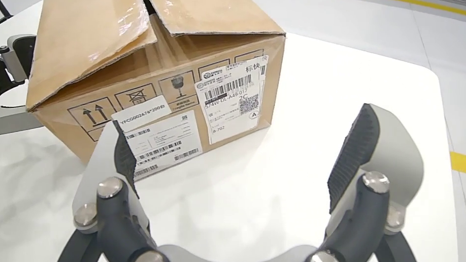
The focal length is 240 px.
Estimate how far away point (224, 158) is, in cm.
33.9
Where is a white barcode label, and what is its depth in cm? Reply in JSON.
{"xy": [229, 92], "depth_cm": 27.3}
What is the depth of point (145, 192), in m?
0.308
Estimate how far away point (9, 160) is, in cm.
33.2
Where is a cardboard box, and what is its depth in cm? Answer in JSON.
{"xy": [188, 78], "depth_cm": 23.1}
